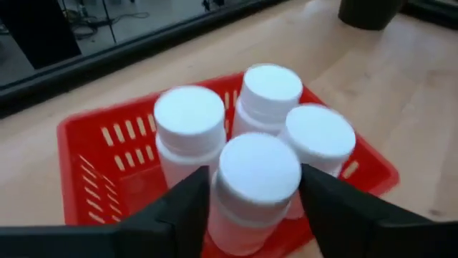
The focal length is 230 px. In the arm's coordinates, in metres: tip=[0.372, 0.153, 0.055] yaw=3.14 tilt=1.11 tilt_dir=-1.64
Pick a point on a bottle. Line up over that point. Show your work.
Bottle: pixel (317, 132)
Spot straight below the gripper: (252, 172)
Error right in the image ≈ 0.028 m
Error up in the image ≈ 0.012 m
Image right, in the arm's axes = (cos(yaw), sin(yaw)) = (cos(3.14), sin(3.14)) = (-1.000, 0.002)
Image up, in the arm's axes = (-sin(yaw), cos(yaw)) = (-0.002, -1.000)
Move = error right × image right + error up × image up = 0.028 × (-1.000, 0.002) + 0.012 × (-0.002, -1.000) = (-0.028, -0.012) m
Goal = tip + move = (0.372, 0.153) + (-0.028, -0.012) = (0.344, 0.141) m
Distance to move = √((-0.028)² + (-0.012)²) = 0.030 m
Lined up before the move (within 0.02 m)? 0.030 ≥ 0.02, so no
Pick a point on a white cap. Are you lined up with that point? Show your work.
White cap: pixel (189, 106)
Spot straight below the gripper: (252, 172)
Error right in the image ≈ -0.033 m
Error up in the image ≈ 0.027 m
Image right, in the arm's axes = (cos(yaw), sin(yaw)) = (cos(3.14), sin(3.14)) = (-1.000, 0.002)
Image up, in the arm's axes = (-sin(yaw), cos(yaw)) = (-0.002, -1.000)
Move = error right × image right + error up × image up = -0.033 × (-1.000, 0.002) + 0.027 × (-0.002, -1.000) = (0.033, -0.027) m
Goal = tip + move = (0.372, 0.153) + (0.033, -0.027) = (0.405, 0.126) m
Distance to move = √(0.033² + (-0.027)²) = 0.043 m
Lined up (within 0.02 m)? 0.043 ≥ 0.02, so no
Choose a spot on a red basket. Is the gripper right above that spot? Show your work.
Red basket: pixel (113, 182)
Spot straight below the gripper: (252, 172)
Error right in the image ≈ -0.085 m
Error up in the image ≈ 0.022 m (measured in the arm's xy plane; from this camera angle, the point appears below the landing spot)
Image right, in the arm's axes = (cos(yaw), sin(yaw)) = (cos(3.14), sin(3.14)) = (-1.000, 0.002)
Image up, in the arm's axes = (-sin(yaw), cos(yaw)) = (-0.002, -1.000)
Move = error right × image right + error up × image up = -0.085 × (-1.000, 0.002) + 0.022 × (-0.002, -1.000) = (0.085, -0.022) m
Goal = tip + move = (0.372, 0.153) + (0.085, -0.022) = (0.457, 0.131) m
Distance to move = √(0.085² + (-0.022)²) = 0.088 m
Lined up (within 0.02 m)? 0.088 ≥ 0.02, so no
